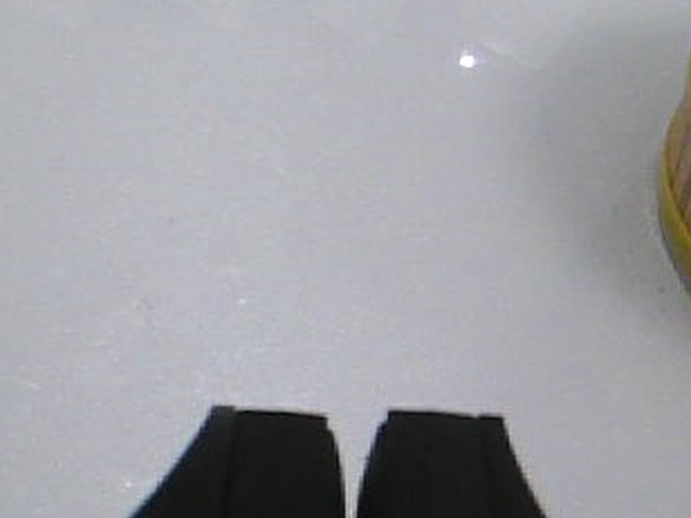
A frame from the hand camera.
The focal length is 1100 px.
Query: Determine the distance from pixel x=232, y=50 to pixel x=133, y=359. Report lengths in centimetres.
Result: roughly 19.2 centimetres
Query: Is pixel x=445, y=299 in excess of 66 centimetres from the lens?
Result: No.
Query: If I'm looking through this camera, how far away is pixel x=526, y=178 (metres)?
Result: About 0.466 metres from the camera.
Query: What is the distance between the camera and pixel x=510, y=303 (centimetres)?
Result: It's roughly 41.7 centimetres from the lens.
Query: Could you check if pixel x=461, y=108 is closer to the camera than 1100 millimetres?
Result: Yes.
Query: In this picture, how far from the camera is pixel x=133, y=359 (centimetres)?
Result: Somewhere near 39.5 centimetres.
